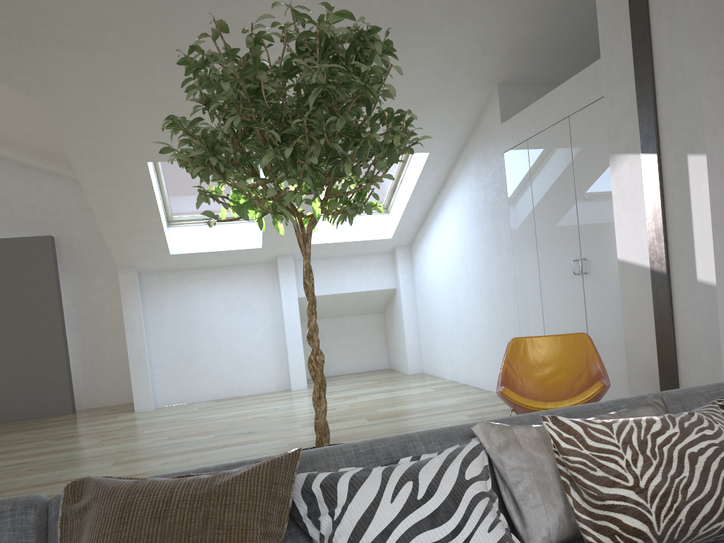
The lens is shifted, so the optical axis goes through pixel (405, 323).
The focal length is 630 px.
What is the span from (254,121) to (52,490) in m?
3.57

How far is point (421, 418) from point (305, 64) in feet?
13.2

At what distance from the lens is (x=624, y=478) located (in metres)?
1.45

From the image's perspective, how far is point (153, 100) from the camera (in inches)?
194

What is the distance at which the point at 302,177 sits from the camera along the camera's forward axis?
186 centimetres

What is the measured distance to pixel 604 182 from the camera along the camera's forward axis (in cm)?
424

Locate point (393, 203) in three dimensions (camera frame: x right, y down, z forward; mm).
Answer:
(-149, -1499, 7821)

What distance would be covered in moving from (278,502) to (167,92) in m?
4.36

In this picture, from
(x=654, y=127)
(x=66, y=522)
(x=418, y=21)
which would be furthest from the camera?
(x=418, y=21)

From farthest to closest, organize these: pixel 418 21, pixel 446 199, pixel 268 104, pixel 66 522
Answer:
pixel 446 199 → pixel 418 21 → pixel 268 104 → pixel 66 522

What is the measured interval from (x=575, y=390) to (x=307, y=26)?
125 inches

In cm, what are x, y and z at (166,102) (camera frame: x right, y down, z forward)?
(-189, -176, 497)

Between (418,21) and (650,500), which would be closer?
(650,500)

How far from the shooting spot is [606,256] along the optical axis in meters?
4.32

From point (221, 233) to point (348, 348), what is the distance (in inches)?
103

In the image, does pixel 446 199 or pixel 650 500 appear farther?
pixel 446 199

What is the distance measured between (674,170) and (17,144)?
6.58 metres

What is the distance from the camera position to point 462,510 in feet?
4.74

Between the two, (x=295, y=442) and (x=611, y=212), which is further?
(x=295, y=442)

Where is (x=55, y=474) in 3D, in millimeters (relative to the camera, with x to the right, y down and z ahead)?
(-2614, 1124, 4688)

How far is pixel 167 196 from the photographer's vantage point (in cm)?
685

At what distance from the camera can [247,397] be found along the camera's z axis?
7.75 meters

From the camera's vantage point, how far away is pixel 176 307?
7.72 m
